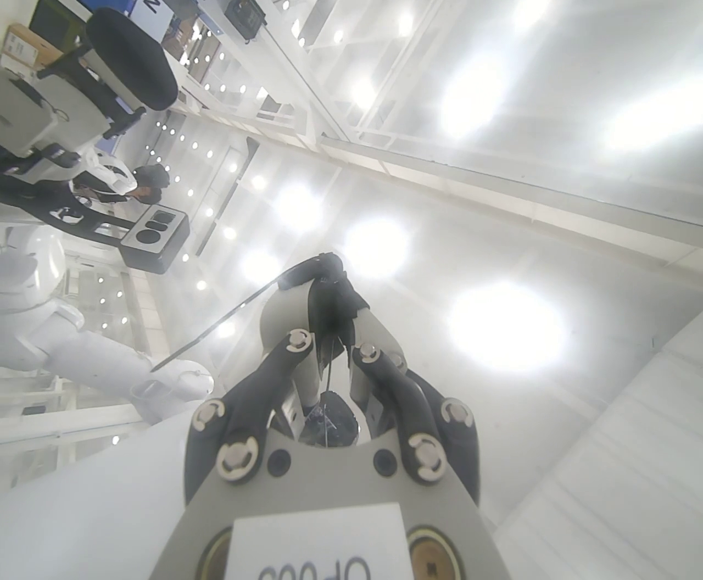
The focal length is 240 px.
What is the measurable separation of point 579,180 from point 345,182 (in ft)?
13.115

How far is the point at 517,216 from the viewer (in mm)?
4136

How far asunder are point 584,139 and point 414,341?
3945 millimetres

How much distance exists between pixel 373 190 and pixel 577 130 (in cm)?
323.0

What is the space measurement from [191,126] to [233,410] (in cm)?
913.5

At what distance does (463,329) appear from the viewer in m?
4.414

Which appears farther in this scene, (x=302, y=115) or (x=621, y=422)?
(x=302, y=115)

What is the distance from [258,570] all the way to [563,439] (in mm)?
5455

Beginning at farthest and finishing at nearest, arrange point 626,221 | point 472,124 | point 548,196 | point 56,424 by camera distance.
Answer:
point 56,424 > point 472,124 > point 548,196 > point 626,221

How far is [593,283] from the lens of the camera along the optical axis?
362.8 centimetres

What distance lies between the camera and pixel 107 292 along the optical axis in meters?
6.547

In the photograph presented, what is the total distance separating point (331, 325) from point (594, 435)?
535.6cm

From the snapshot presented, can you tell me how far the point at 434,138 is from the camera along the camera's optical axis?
4.667 m

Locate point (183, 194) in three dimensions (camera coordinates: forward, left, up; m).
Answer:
(6.827, 4.303, 2.619)

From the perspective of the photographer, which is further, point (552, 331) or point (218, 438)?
point (552, 331)

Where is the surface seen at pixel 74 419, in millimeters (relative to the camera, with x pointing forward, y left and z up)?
(5101, 5482, -2743)

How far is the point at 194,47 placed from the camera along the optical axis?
590.3 centimetres

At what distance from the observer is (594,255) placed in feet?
11.928

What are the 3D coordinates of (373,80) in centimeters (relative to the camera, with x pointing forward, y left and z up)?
(515.7, -75.1, 437.1)

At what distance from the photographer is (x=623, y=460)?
3182 millimetres

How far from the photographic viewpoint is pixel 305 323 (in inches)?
4.31

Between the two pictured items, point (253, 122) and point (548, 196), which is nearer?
point (548, 196)

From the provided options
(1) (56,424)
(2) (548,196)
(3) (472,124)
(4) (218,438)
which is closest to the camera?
(4) (218,438)
